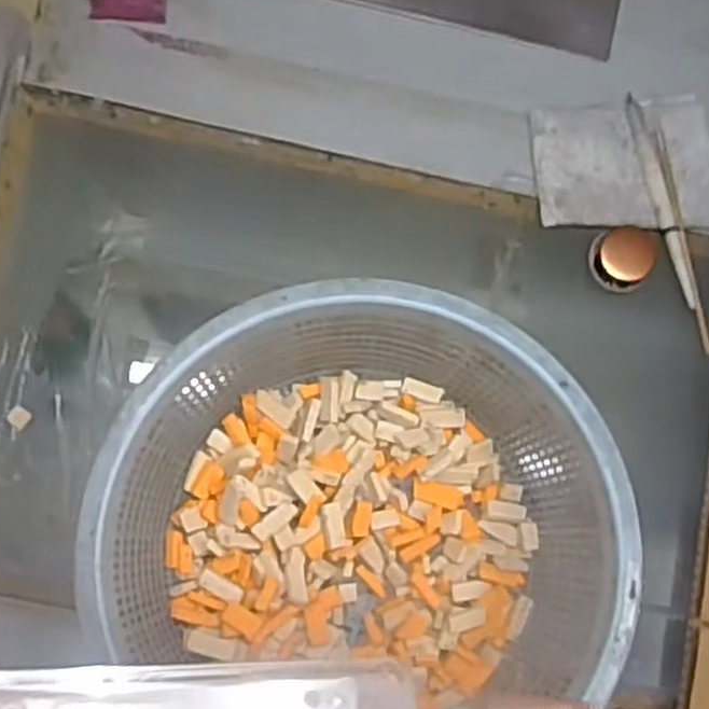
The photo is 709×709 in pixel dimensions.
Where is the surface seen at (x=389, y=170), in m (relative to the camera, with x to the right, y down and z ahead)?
(0.021, -0.108, 0.511)

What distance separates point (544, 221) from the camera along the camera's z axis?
0.502 meters

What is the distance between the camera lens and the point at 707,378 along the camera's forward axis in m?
0.490

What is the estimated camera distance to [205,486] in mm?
444

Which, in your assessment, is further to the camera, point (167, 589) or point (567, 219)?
point (567, 219)

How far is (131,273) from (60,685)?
0.878 feet

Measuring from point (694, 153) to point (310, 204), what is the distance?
0.231 meters

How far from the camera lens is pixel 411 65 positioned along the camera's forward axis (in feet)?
1.725

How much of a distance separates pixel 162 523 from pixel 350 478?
105mm

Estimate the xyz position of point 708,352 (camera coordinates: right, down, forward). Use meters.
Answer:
(0.211, 0.002, 0.492)

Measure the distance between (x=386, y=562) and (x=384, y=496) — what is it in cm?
3.7

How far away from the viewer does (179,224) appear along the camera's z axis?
0.496 m

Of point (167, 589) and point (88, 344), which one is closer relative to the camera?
point (167, 589)

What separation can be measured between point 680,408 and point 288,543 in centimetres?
24.5

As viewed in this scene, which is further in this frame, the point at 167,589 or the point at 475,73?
the point at 475,73

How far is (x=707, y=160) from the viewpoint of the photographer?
1.652 feet

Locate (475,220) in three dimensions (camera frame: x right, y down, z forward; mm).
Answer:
(73, -78, 506)

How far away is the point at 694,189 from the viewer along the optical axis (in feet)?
1.646

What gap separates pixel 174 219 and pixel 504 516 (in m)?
0.259

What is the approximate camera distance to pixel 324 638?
0.431 meters

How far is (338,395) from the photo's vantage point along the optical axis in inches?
17.97
